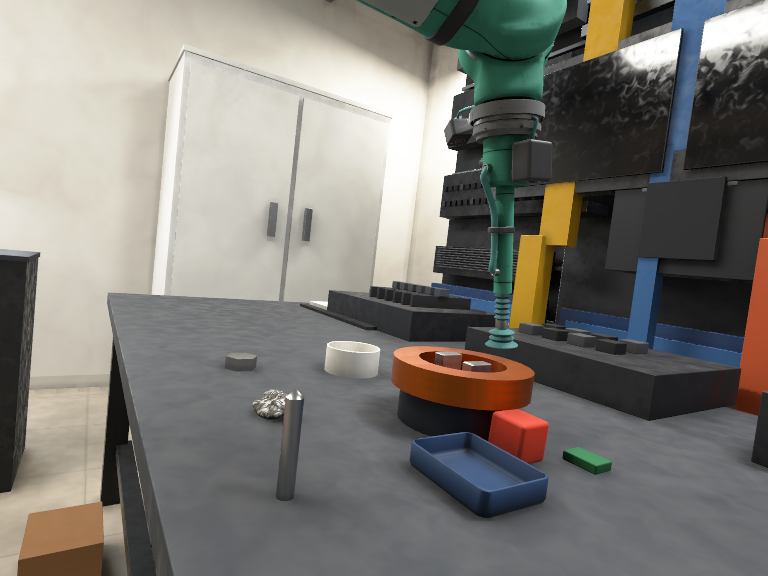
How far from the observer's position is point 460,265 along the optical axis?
202.4cm

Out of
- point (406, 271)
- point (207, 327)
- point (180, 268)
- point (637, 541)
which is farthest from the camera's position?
point (406, 271)

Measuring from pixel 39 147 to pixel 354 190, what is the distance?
5.926 ft

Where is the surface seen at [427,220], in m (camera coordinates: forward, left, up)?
(3.820, -0.369, 0.572)

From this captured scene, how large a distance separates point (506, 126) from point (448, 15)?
0.343 ft

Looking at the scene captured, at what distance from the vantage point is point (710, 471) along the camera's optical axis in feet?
1.87

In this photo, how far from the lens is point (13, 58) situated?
2449mm

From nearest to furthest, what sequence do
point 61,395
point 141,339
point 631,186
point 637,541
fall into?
point 637,541, point 141,339, point 631,186, point 61,395

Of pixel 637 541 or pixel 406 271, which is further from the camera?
pixel 406 271

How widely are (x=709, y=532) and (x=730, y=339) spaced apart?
98.1cm

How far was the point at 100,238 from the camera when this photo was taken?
9.023ft

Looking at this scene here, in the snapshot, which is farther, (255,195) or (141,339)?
(255,195)

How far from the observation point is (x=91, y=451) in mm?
1986

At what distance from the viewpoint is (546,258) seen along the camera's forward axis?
149.1 centimetres

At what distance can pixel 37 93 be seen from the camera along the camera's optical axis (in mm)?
2518

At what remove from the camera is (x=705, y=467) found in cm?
58.3

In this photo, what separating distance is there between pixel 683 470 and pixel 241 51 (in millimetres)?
3390

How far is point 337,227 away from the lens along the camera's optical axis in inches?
114.64

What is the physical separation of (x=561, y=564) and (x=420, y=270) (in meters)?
3.53

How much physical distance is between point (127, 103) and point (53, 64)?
1.274 feet

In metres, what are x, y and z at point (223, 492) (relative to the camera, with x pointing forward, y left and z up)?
(0.395, 0.141, -0.179)

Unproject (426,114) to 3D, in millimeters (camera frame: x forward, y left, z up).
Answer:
(3929, -370, 1512)

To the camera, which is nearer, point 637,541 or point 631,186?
point 637,541
